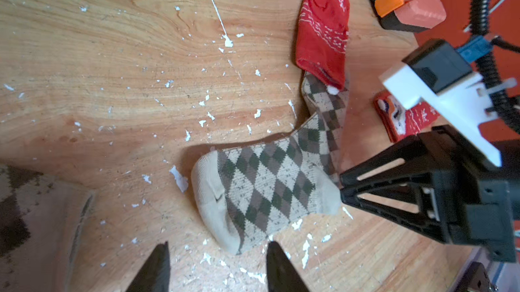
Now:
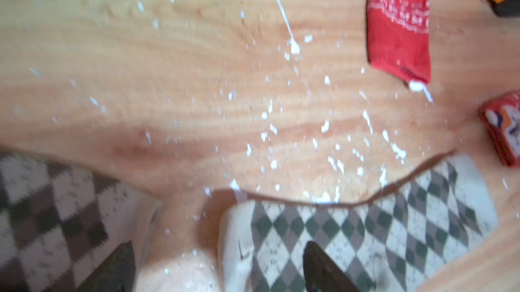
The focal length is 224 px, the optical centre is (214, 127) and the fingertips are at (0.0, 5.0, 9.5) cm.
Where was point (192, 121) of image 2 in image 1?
[128, 109]
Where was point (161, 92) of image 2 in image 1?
[92, 80]
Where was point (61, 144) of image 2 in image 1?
out of view
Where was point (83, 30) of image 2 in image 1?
out of view
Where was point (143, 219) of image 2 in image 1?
[74, 211]
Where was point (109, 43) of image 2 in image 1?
[27, 25]
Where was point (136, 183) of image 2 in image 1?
[64, 174]
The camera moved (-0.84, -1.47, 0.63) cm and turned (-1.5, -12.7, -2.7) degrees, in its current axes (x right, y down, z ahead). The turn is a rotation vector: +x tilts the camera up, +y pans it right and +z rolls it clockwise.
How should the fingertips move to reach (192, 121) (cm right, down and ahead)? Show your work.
In image 1: (128, 109)
Lens distortion: small
Without the rotation = (128, 109) rotated by (1.5, 12.7, 2.7) degrees = (182, 102)
Shift in y = 102 − 121 = -19 px
Pixels from centre = 102 − 127 = -25 px
Depth = (focal length × move down − pixels from centre × move ahead) ÷ shift = (224 × (-1.47) − (-25) × 0.63) ÷ (-19) = (-329.28 − (-15.75)) ÷ (-19) = -313.53 ÷ (-19) = 16.5 cm
Right of the camera = (x − centre x) × depth ÷ focal length = (192 − 214) × 16.5 ÷ 224 = -1.6 cm
Down from the camera = (y − centre y) × depth ÷ focal length = (121 − 127) × 16.5 ÷ 224 = -0.4 cm
Offset = (right, down, depth) − fingertips = (-1.6, -0.4, 16.5) − (0.0, 5.0, 9.5) = (-1.6, -5.4, 7.0) cm
Between the fingers? no
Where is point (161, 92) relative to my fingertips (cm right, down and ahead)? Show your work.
In image 1: (92, 80)
Lens distortion: small
Without the rotation = (92, 80) rotated by (1.5, 12.7, 2.7) degrees = (152, 74)
Shift in y = 74 − 92 = -18 px
Pixels from centre = 74 − 127 = -53 px
Depth = (focal length × move down − pixels from centre × move ahead) ÷ shift = (224 × (-1.47) − (-53) × 0.63) ÷ (-18) = (-329.28 − (-33.39)) ÷ (-18) = -295.89 ÷ (-18) = 16.4 cm
Right of the camera ≈ -3.9 cm
Down from the camera ≈ -2.4 cm
Offset = (right, down, depth) − fingertips = (-3.9, -2.4, 16.4) − (0.0, 5.0, 9.5) = (-3.9, -7.4, 6.9) cm
Between the fingers? no
